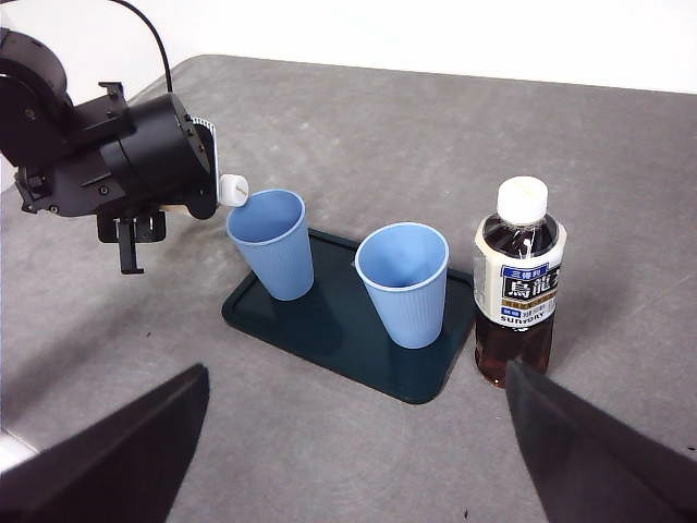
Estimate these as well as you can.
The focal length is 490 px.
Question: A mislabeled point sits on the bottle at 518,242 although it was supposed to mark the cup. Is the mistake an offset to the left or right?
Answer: right

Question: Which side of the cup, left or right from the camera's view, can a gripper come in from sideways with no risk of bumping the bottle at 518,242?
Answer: left

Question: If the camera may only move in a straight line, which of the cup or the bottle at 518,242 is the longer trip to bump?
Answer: the cup

